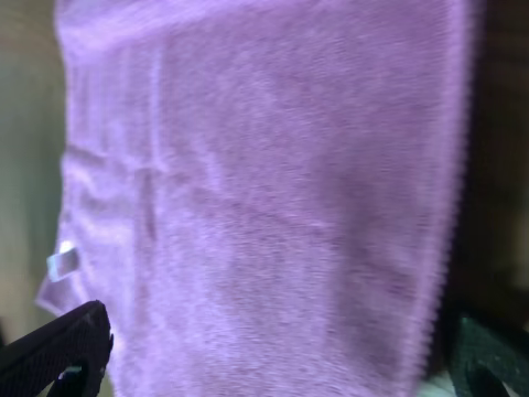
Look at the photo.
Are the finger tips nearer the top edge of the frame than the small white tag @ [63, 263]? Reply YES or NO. NO.
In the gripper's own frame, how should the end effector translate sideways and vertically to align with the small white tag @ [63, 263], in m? Left 0.167 metres and down 0.094 metres.
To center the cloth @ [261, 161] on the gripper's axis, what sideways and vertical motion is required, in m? Left 0.004 metres and up 0.025 metres.
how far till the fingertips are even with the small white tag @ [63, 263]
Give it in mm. Roughly 162 millimetres.
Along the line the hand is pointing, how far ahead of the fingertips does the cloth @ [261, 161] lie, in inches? Roughly 2.5 inches.
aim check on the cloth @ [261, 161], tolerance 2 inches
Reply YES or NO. YES.
